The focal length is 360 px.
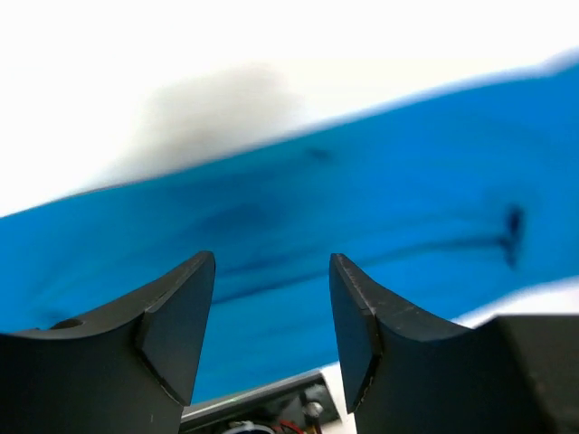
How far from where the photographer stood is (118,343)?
66mm

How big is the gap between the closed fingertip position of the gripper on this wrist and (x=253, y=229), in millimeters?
82

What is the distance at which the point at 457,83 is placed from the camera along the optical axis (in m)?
0.202

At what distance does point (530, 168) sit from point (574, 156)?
0.103 feet

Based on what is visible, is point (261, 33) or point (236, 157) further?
point (236, 157)

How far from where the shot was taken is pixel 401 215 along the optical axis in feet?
0.805

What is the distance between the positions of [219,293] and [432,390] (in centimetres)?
21.8

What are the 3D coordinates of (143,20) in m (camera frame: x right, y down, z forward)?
(-0.063, -0.091, 0.159)

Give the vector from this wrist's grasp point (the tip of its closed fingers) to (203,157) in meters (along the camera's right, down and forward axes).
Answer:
(-0.040, -0.052, 0.053)

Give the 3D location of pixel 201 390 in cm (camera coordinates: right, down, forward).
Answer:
(-7.5, 15.6, 32.5)

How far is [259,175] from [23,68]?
123mm

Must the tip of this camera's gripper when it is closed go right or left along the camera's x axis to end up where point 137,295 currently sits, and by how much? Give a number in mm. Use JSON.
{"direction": "left", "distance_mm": 34}

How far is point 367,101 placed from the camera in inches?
7.86

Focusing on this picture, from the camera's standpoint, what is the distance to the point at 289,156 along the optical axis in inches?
8.09

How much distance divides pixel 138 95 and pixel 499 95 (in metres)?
0.203

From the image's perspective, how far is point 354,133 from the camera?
0.207 metres

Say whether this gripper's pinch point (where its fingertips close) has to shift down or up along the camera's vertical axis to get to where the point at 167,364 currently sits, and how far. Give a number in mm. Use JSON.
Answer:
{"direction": "down", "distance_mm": 21}

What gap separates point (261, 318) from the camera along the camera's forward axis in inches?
10.96

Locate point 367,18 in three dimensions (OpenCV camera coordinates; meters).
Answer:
(0.042, -0.101, 0.175)

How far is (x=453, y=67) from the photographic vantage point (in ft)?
0.649

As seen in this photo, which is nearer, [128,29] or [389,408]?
[389,408]

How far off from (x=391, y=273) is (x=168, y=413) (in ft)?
0.714

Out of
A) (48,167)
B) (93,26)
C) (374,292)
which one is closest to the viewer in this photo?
(374,292)

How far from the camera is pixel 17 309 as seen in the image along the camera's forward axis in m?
0.235

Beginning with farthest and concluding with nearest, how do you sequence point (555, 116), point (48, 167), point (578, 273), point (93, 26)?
point (578, 273), point (555, 116), point (48, 167), point (93, 26)

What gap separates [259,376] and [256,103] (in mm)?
251

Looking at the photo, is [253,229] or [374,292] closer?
[374,292]
